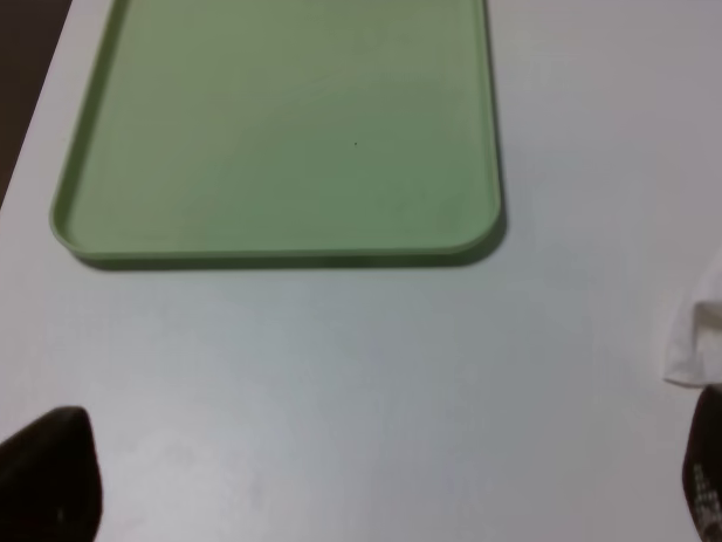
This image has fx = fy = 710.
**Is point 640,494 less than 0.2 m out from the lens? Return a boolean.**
True

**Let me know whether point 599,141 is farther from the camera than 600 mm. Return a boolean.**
False

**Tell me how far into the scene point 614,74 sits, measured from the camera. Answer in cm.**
Along the camera's viewing axis, point 614,74 is 42.8 cm out.

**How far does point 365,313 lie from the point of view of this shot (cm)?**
Point 365,313 appears at a camera distance of 36.3 cm.

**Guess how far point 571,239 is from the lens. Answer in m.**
Point 571,239 is at a depth of 0.376 m.

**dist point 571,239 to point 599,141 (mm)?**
The 3D distance between point 571,239 and point 599,141 comes to 68 mm.

